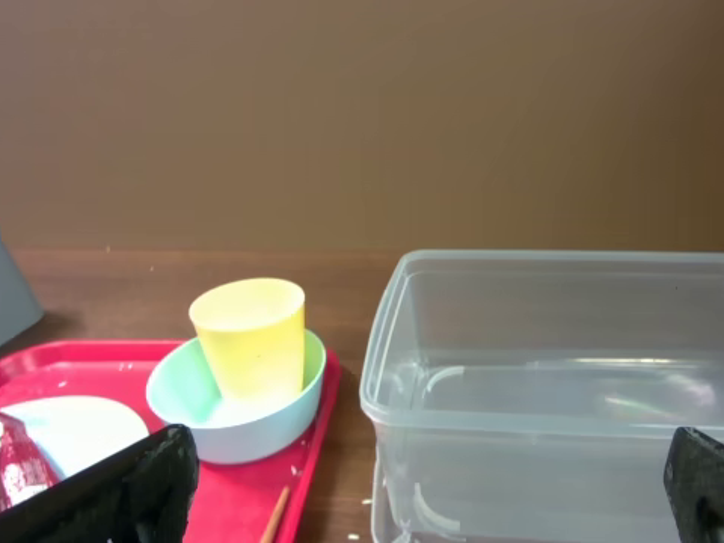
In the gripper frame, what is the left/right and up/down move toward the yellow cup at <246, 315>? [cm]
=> Left: 12.9 cm, down: 9.7 cm
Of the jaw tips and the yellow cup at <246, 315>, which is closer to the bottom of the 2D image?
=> The jaw tips
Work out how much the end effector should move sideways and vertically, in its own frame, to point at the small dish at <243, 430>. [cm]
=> Left: 11.6 cm, down: 14.3 cm
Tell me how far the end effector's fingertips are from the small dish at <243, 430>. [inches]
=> 9.6 in
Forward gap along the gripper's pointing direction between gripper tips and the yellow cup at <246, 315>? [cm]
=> 22.0 cm
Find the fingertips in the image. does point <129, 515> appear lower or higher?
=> Lower
